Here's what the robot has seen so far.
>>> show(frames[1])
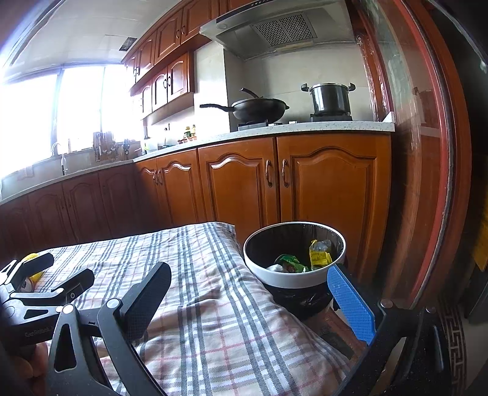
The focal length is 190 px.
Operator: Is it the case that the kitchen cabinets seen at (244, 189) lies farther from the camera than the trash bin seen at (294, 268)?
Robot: Yes
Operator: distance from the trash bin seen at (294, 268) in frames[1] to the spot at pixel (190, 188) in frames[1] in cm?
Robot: Straight line: 87.0 cm.
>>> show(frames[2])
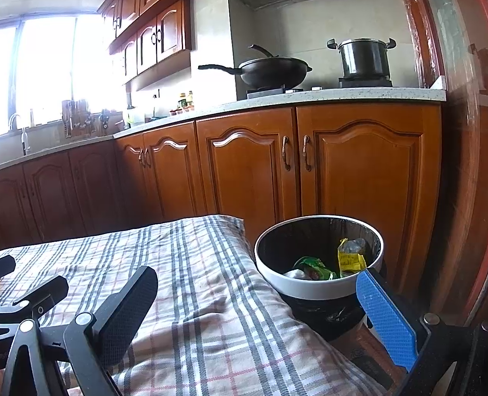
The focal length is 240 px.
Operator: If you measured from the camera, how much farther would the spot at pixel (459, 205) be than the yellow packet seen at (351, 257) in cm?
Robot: The spot at pixel (459, 205) sits 12.0 cm further back.
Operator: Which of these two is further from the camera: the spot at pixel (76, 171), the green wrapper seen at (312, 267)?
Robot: The spot at pixel (76, 171) is further away.
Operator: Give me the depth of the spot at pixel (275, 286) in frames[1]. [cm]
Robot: That's 28.1 cm.
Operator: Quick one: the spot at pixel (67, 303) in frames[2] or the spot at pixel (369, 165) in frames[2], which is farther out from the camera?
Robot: I think the spot at pixel (369, 165) in frames[2].
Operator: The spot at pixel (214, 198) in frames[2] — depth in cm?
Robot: Approximately 104.3 cm.
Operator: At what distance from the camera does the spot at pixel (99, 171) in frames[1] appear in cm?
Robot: 117.0 cm, roughly.
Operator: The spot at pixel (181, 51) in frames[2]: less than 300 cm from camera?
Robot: Yes
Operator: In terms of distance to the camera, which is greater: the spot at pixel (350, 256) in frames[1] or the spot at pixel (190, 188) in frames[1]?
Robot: The spot at pixel (190, 188) in frames[1] is the more distant one.
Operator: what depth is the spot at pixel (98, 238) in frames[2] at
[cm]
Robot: 49.6 cm.
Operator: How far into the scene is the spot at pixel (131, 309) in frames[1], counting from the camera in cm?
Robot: Around 6.3 cm.
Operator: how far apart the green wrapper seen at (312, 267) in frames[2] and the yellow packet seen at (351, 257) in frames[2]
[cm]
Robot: Looks like 6.7 cm.
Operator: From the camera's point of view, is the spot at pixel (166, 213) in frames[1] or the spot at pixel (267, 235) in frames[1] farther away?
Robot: I'd go with the spot at pixel (166, 213) in frames[1].
